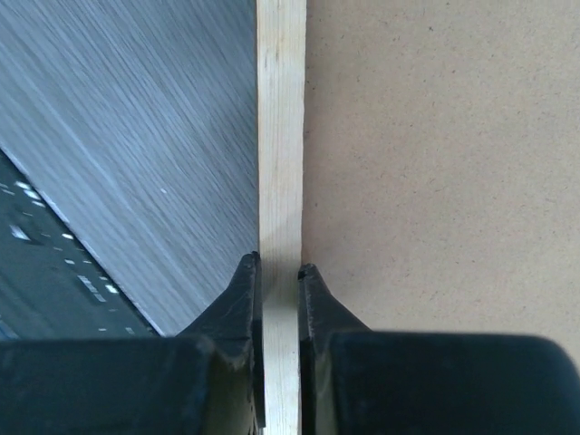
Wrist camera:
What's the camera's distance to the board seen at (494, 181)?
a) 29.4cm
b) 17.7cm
b
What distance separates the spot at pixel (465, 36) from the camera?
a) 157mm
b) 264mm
a
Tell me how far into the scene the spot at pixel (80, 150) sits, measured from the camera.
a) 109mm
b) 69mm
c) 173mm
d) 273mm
c
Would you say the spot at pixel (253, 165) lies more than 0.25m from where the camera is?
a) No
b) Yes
a
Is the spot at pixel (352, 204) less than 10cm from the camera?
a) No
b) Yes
a
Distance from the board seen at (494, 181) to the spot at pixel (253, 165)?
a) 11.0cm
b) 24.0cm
a
